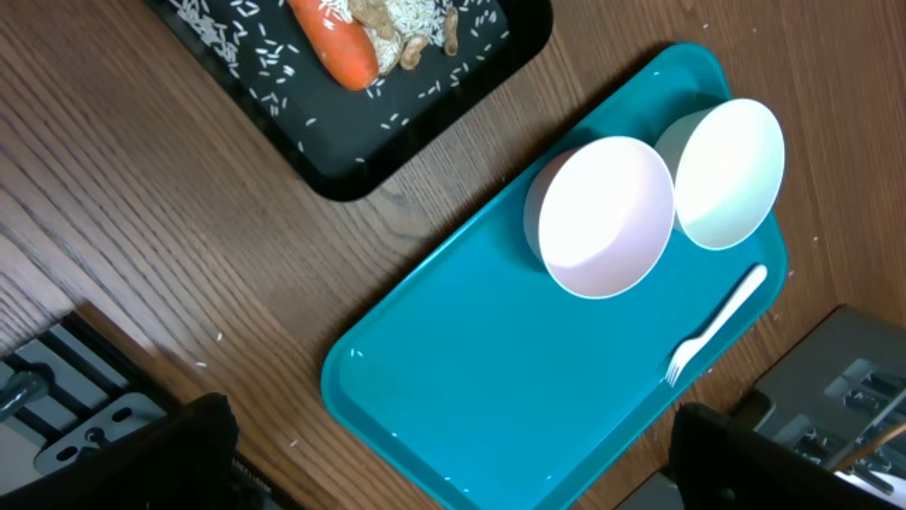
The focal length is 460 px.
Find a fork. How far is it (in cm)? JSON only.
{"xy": [687, 349], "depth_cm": 46.6}
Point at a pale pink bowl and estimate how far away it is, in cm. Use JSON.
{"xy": [599, 203], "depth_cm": 36.8}
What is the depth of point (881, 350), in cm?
50.0
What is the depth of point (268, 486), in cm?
34.8
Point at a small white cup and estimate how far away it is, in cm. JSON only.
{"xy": [718, 148], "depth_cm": 38.8}
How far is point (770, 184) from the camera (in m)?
0.386
